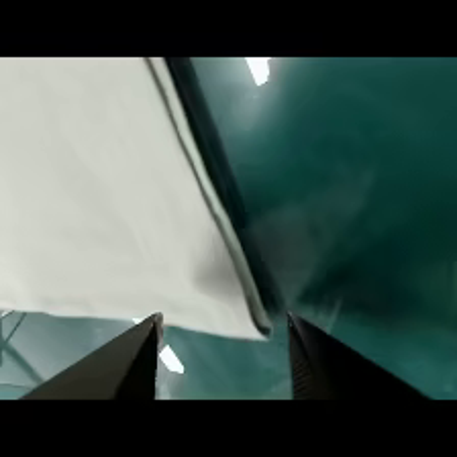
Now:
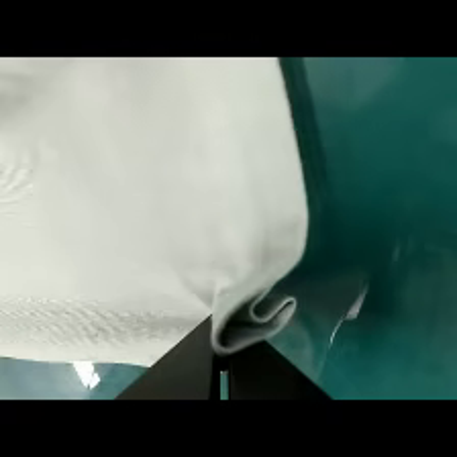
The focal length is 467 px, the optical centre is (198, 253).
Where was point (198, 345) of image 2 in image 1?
on the gripper
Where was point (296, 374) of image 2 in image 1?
on the gripper
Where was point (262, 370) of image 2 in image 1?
on the gripper
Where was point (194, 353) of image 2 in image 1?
on the gripper
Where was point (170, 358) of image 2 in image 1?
on the gripper
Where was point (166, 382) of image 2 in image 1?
on the gripper
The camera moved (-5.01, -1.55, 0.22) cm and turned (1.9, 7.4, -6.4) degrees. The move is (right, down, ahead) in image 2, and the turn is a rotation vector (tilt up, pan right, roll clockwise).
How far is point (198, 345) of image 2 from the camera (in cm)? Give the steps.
Same point in image 1: it moves with the camera, so can't triangulate
Depth ≈ 13.5 cm
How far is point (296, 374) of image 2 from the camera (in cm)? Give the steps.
Same point in image 1: it moves with the camera, so can't triangulate
Depth ≈ 11.6 cm
